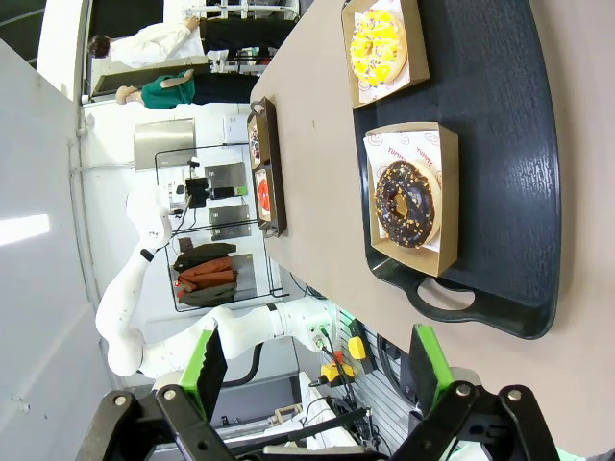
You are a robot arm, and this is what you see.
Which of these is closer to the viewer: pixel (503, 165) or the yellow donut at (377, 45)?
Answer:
pixel (503, 165)
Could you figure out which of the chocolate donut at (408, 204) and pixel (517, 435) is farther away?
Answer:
the chocolate donut at (408, 204)
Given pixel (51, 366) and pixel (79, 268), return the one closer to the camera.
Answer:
pixel (51, 366)
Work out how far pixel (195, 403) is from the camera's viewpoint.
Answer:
around 9.3cm
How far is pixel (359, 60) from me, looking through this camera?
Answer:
around 37.3cm
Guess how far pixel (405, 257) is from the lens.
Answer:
around 36.7cm
